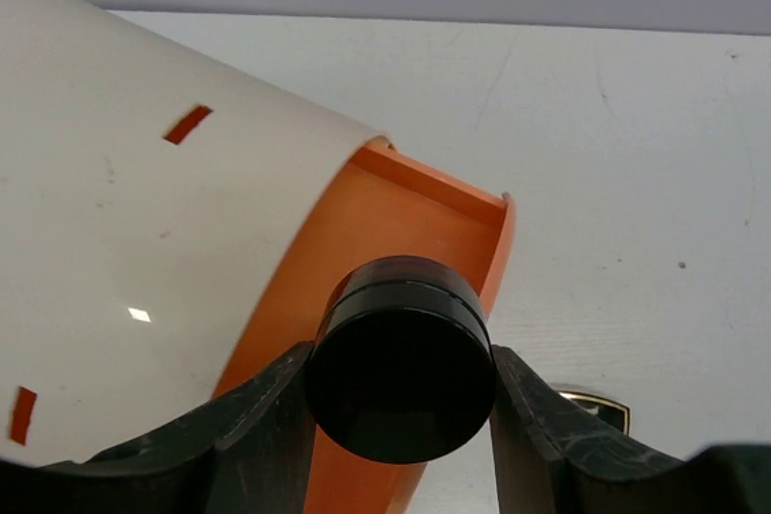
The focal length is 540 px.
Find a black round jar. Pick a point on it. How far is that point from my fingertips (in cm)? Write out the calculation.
Where the fingertips would meet: at (405, 356), depth ≈ 14.9 cm
Black round jar: at (401, 373), depth ≈ 12.9 cm
Forward = object depth − fingertip depth = 12.9 − 14.9 = -2.0 cm
Right of the fingertips ≈ 0.0 cm
Down from the fingertips ≈ 0.2 cm
Total distance = √(forward² + right² + down²) = √((-2.0)² + 0.0² + 0.2²) = 2.0 cm
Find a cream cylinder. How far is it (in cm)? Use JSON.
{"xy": [134, 237], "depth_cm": 17.8}
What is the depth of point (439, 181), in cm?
23.9
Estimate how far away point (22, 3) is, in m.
0.215
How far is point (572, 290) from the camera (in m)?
0.446
